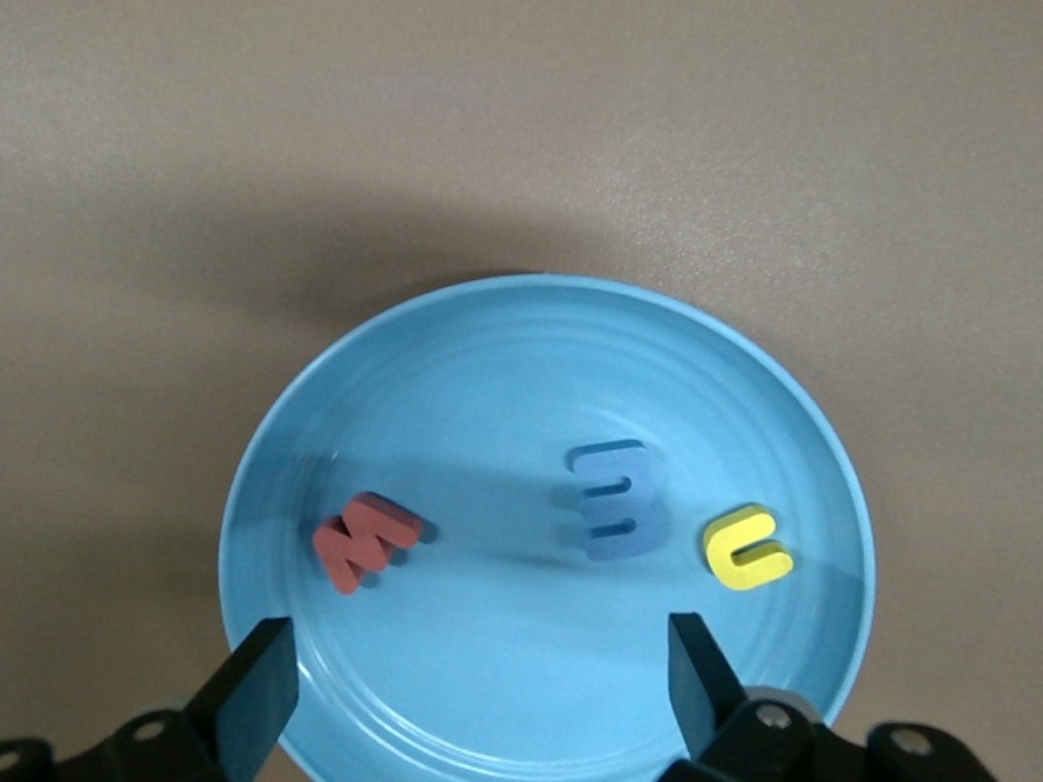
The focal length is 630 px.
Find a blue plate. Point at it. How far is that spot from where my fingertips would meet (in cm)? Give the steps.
Where the fingertips would meet: at (483, 623), depth ≈ 16.4 cm
Blue plate: at (501, 655), depth ≈ 21.8 cm
Ahead = object depth - fingertip depth = 21.8 - 16.4 = 5.4 cm
Right of the fingertips ≈ 0.2 cm
Down from the fingertips ≈ 3.1 cm
Total distance = √(ahead² + right² + down²) = √(5.4² + 0.2² + 3.1²) = 6.2 cm
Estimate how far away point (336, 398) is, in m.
0.188
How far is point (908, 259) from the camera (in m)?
0.189
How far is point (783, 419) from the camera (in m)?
0.185
